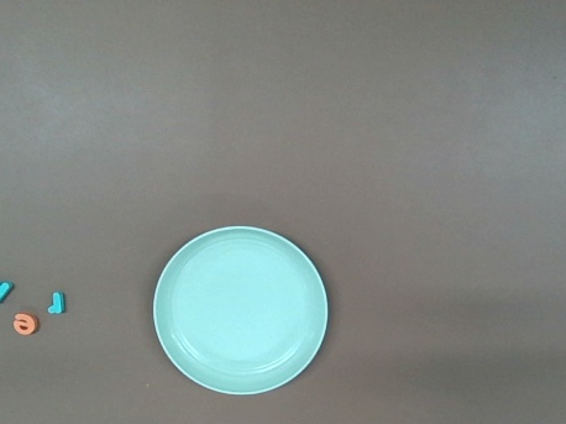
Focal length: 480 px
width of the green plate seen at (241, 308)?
20.0 centimeters
